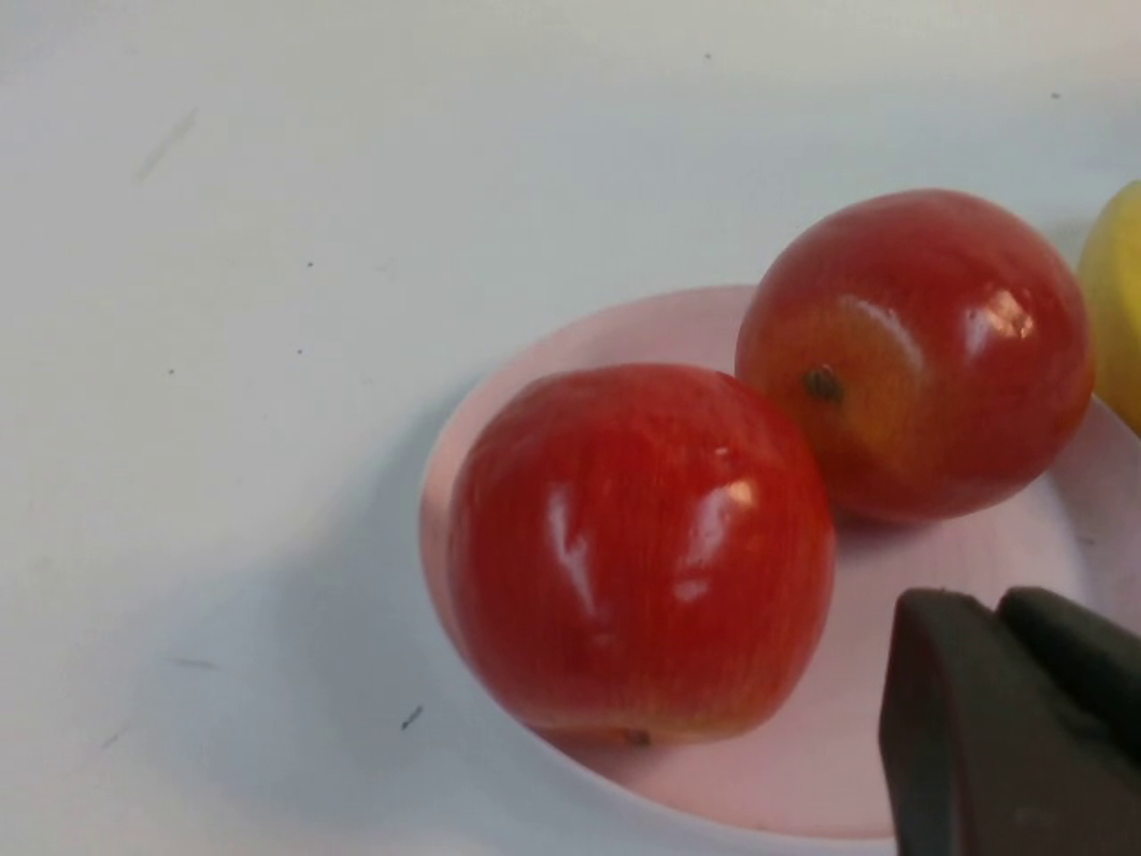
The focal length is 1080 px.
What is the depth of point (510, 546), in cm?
20.0
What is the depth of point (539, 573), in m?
0.197
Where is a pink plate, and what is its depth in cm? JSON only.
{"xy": [797, 776], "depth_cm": 23.7}
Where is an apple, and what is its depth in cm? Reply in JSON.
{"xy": [644, 539], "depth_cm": 19.1}
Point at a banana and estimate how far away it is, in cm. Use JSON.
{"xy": [1111, 254], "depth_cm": 32.2}
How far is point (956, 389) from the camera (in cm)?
23.0
